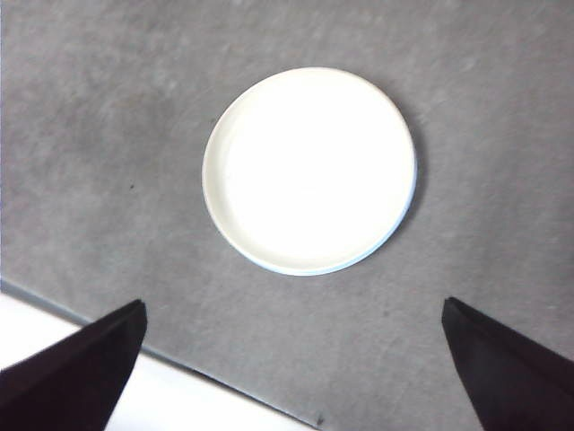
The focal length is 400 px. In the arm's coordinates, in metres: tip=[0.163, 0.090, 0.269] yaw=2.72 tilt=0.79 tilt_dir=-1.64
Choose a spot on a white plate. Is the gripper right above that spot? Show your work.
White plate: pixel (309, 163)
Where the gripper would land: (389, 347)
Offset right in the image ≈ -0.065 m
Offset up in the image ≈ 0.178 m
Image right, in the arm's axes = (cos(yaw), sin(yaw)) = (cos(2.72), sin(2.72)) = (-0.912, 0.409)
Image up, in the arm's axes = (-sin(yaw), cos(yaw)) = (-0.409, -0.912)
Move = offset right × image right + offset up × image up = -0.065 × (-0.912, 0.409) + 0.178 × (-0.409, -0.912) = (-0.014, -0.189) m
Goal = tip + move = (0.163, 0.090) + (-0.014, -0.189) = (0.149, -0.099) m
Distance to move = √((-0.014)² + (-0.189)²) = 0.190 m
Lined up (within 0.02 m)? 0.190 ≥ 0.02, so no
